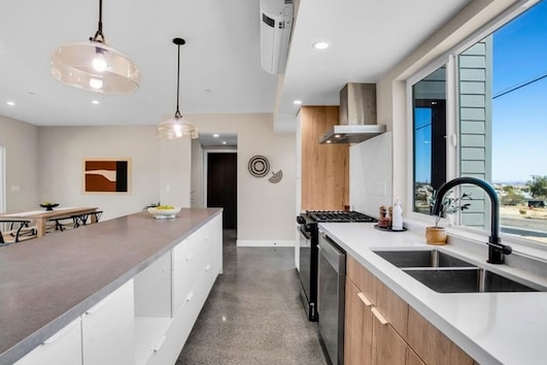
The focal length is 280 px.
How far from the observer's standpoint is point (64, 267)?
111 centimetres

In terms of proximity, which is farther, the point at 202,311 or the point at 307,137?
the point at 307,137

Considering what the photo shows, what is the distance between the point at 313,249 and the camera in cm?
243

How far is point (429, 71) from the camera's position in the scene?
82.7 inches

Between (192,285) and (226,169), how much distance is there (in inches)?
232

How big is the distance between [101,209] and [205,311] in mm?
5418

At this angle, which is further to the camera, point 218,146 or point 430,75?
point 218,146

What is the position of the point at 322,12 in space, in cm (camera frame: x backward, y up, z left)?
(-155, 91, -26)

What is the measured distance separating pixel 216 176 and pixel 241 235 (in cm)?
279

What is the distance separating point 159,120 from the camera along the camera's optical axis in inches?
249

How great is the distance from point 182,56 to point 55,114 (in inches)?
174

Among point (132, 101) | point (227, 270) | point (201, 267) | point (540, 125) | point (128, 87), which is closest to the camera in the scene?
point (540, 125)

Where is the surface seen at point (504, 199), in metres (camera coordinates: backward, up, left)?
(-1.53, -0.09, -1.20)

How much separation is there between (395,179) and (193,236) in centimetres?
172

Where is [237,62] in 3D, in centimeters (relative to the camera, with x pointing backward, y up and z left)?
(-332, 141, 43)

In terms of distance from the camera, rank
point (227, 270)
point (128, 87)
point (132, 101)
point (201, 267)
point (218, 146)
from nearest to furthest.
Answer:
point (128, 87) → point (201, 267) → point (227, 270) → point (132, 101) → point (218, 146)

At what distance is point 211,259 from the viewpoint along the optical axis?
10.1ft

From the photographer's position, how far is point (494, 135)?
1576 mm

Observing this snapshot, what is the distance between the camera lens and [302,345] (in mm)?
2168

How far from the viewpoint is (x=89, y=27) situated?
2536 mm

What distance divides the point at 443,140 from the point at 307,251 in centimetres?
140

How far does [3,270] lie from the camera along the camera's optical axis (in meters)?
1.05
